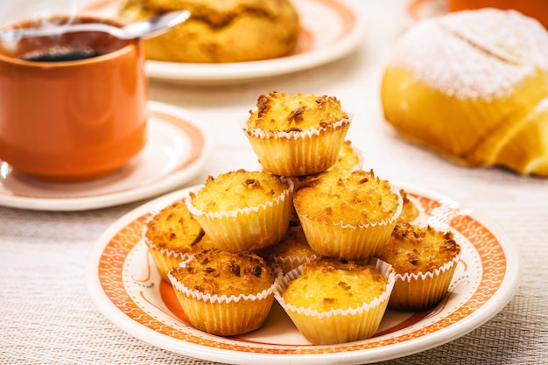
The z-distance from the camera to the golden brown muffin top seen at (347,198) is 50.3 centimeters.
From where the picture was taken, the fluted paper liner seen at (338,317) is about 47.1 centimeters away.
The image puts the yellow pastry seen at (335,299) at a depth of 47.7 centimeters.
